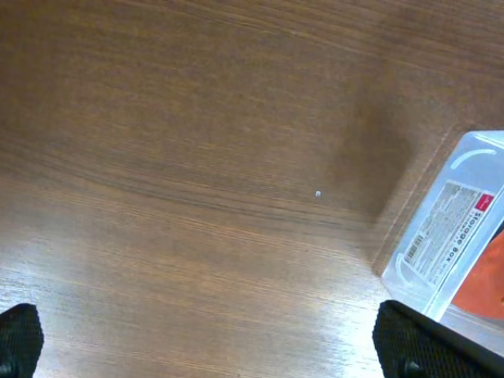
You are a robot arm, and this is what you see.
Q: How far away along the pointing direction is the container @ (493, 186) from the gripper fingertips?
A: Around 15.3 cm.
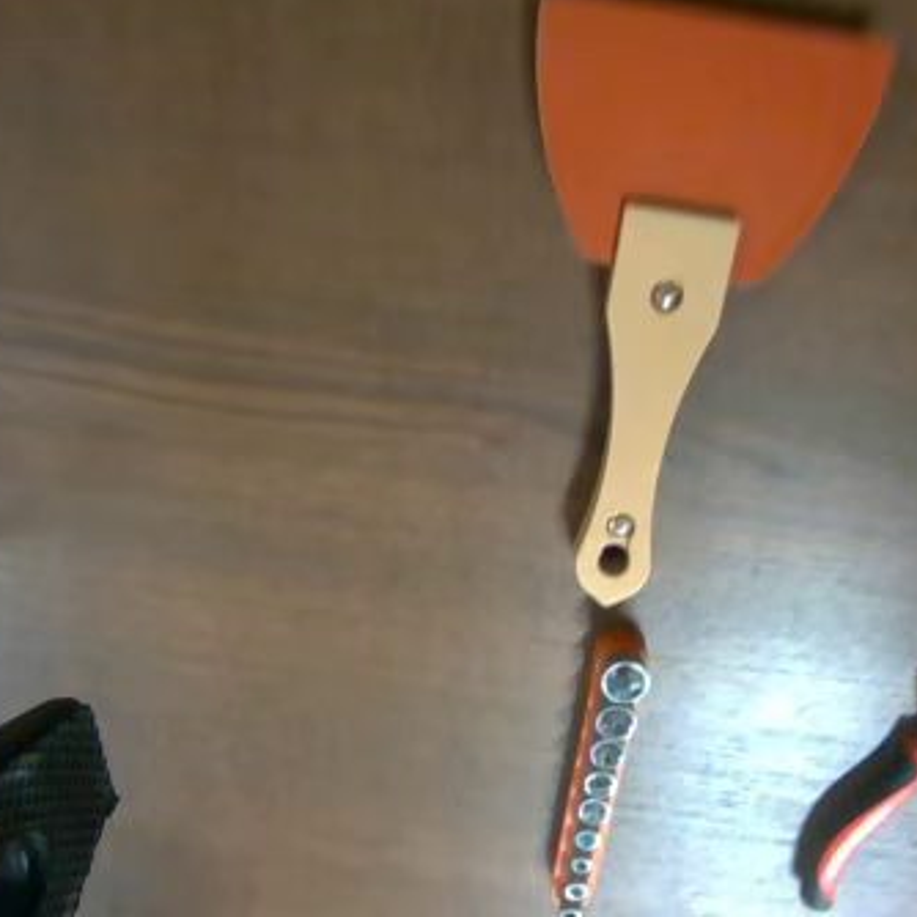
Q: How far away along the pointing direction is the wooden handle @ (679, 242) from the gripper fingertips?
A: Around 18.6 cm.
